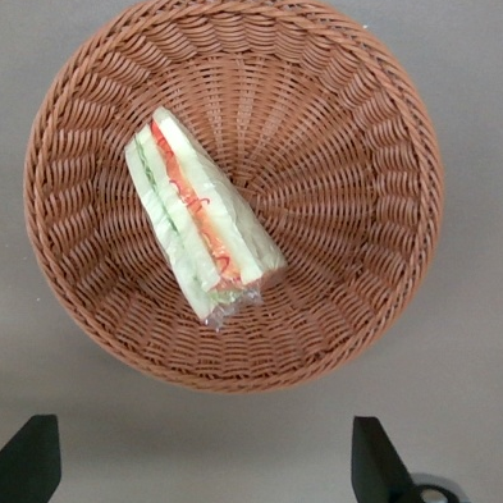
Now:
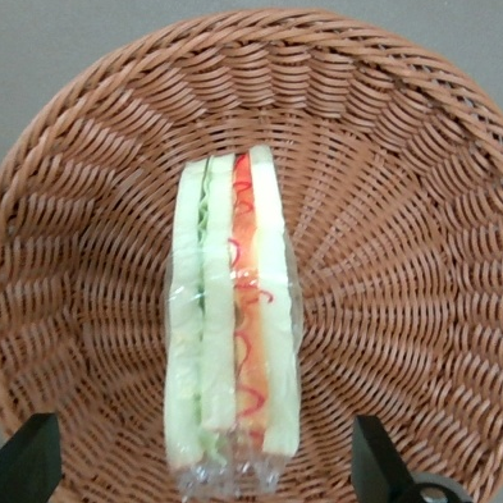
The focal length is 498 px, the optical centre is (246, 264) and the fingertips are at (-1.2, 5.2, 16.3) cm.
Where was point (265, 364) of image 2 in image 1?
[220, 238]
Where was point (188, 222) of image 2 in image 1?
[143, 183]
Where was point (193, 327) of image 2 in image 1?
[175, 242]
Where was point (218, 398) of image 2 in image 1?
[202, 271]
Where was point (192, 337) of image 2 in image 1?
[177, 248]
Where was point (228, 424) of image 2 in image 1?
[216, 280]
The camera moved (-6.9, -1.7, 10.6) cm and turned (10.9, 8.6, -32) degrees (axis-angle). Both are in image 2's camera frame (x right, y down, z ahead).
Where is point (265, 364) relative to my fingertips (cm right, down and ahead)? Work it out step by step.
Match in image 1: (220, 238)
Lens distortion: small
With the camera's turn undone = (220, 238) rotated by (-10.9, -8.6, 32) degrees = (139, 298)
Disparity in x = 139 - 265 = -126 px
Pixels from centre = 139 - 246 = -107 px
Depth = (focal length * move right - pixels from centre * move ahead) / disparity = (498 * (-6.9) - (-107) * 10.6) / (-126) = (-3436.2 - (-1134.2)) / (-126) = -2302 / (-126) = 18.3 cm
Right of the camera = (x - centre x) * depth / focal length = (265 - 246) * 18.3 / 498 = 0.7 cm
Down from the camera = (y - centre y) * depth / focal length = (364 - 264) * 18.3 / 498 = 3.7 cm
Offset = (right, down, depth) - fingertips = (0.7, 3.7, 18.3) - (-1.2, 5.2, 16.3) = (1.9, -1.5, 2.0) cm
Between the fingers? no
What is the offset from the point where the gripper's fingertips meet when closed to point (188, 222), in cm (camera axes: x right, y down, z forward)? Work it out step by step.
Match in image 1: (143, 183)
Lens distortion: small
With the camera's turn undone = (143, 183) rotated by (-10.9, -8.6, 32) degrees = (104, 209)
Disparity in x = 104 - 188 = -84 px
Pixels from centre = 104 - 246 = -142 px
Depth = (focal length * move right - pixels from centre * move ahead) / disparity = (498 * (-6.9) - (-142) * 10.6) / (-84) = (-3436.2 - (-1505.2)) / (-84) = -1931 / (-84) = 23.0 cm
Right of the camera = (x - centre x) * depth / focal length = (188 - 246) * 23.0 / 498 = -2.7 cm
Down from the camera = (y - centre y) * depth / focal length = (222 - 264) * 23.0 / 498 = -1.9 cm
Offset = (right, down, depth) - fingertips = (-2.7, -1.9, 23.0) - (-1.2, 5.2, 16.3) = (-1.5, -7.1, 6.7) cm
Between the fingers? no
